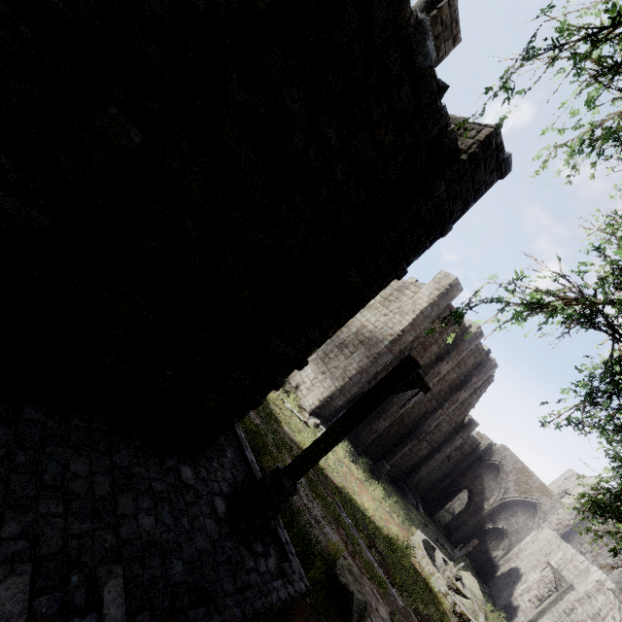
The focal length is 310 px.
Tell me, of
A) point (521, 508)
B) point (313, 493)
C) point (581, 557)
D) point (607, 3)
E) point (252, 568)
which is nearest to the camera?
point (607, 3)

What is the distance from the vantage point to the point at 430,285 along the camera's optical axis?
64.2ft

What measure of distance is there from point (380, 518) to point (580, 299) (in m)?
15.2

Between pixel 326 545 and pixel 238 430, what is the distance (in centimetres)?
446

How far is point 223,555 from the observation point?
5.36 m

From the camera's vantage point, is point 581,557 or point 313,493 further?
point 581,557

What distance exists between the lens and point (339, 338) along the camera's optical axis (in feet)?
72.7

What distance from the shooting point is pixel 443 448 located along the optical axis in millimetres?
26906

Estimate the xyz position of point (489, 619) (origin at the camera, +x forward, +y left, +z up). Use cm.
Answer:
(1689, -969, -1676)

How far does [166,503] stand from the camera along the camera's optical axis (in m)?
5.23

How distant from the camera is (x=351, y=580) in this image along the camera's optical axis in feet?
28.5

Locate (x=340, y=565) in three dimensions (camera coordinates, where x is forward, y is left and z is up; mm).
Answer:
(8906, -849, -7278)

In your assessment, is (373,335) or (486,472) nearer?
(373,335)

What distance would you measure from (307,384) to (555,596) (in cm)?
1831

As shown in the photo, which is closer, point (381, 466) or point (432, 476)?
point (381, 466)

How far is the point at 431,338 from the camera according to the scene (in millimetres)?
20797

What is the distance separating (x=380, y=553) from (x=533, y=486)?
81.0ft

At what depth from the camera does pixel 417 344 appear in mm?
20531

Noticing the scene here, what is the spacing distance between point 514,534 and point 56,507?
121 ft

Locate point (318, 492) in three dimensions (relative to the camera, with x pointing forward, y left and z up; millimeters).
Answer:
(11477, -269, -6689)

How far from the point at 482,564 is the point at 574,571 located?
30.6ft

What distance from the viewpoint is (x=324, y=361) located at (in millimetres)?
21688

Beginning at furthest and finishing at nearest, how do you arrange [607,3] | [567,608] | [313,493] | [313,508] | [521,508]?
[521,508]
[567,608]
[313,493]
[313,508]
[607,3]
